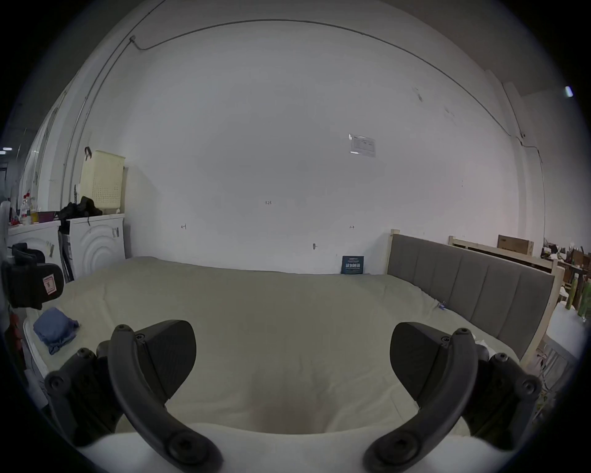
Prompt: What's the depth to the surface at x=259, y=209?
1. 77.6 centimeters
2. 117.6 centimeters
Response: 2.

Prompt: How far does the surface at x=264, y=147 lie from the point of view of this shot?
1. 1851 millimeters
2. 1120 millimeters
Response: 2.

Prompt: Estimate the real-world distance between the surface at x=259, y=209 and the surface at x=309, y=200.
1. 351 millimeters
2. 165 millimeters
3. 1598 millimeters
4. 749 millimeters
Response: 1.

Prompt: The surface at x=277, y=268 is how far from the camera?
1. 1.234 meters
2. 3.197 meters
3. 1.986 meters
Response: 1.

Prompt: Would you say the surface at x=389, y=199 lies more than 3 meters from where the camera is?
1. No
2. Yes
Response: 1.

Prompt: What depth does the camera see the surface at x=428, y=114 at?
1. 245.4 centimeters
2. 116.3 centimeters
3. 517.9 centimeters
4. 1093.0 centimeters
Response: 2.

